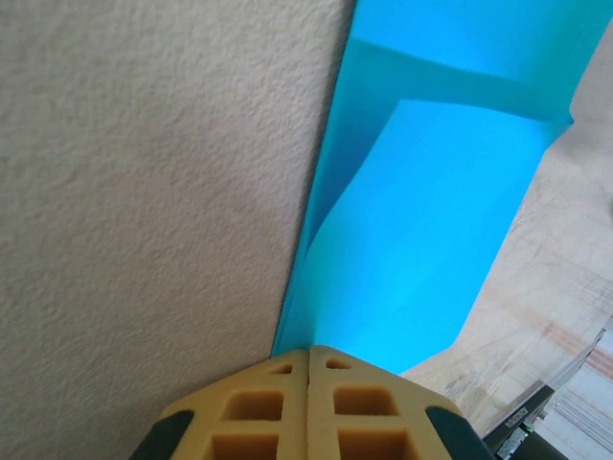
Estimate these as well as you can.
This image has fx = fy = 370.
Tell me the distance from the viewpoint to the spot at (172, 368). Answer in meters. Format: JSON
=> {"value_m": 0.069}
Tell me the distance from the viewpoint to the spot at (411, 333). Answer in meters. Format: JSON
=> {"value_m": 0.119}
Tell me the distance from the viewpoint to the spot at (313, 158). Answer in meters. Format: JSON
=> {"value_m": 0.065}
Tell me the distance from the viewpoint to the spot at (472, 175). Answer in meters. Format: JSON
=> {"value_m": 0.097}
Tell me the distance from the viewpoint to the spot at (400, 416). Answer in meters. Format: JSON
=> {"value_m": 0.060}
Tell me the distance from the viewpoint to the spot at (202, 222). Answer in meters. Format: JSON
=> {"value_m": 0.058}
